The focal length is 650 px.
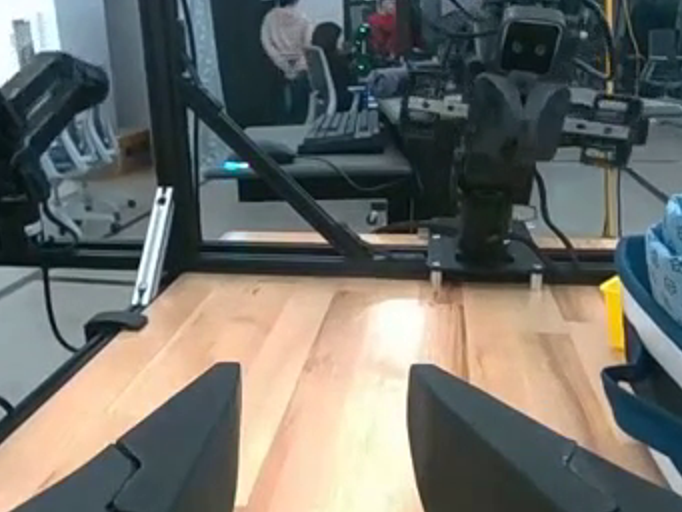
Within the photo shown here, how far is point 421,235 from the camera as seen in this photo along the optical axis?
2.901 ft

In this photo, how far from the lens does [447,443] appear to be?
0.086m

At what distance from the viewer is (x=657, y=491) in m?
0.066

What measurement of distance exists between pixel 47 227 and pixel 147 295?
263mm

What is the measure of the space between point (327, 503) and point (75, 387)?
0.254 meters

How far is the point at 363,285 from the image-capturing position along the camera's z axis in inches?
29.01

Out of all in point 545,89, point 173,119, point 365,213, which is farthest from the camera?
point 365,213

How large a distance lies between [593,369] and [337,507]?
27.4 cm

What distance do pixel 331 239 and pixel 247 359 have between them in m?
0.241

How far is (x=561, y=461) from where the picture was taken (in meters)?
0.071

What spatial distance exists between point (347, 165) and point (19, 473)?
2.578ft

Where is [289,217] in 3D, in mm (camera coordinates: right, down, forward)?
(-85, -61, 1024)

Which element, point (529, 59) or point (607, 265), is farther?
point (607, 265)

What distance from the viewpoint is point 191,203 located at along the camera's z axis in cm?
76.6

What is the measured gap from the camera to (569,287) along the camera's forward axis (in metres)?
0.728

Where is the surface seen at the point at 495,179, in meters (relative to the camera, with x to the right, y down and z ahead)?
(0.159, -0.080, 0.701)

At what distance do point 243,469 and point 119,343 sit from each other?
23.8 centimetres

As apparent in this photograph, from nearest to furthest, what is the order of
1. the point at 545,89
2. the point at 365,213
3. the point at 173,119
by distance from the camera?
the point at 545,89 < the point at 173,119 < the point at 365,213

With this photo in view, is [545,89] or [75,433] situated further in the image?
[545,89]

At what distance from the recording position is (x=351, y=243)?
769mm

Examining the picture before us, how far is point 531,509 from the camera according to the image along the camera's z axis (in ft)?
0.213

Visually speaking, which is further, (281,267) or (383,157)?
(383,157)

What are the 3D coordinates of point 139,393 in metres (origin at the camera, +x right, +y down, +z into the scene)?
(-0.165, 0.112, 0.511)
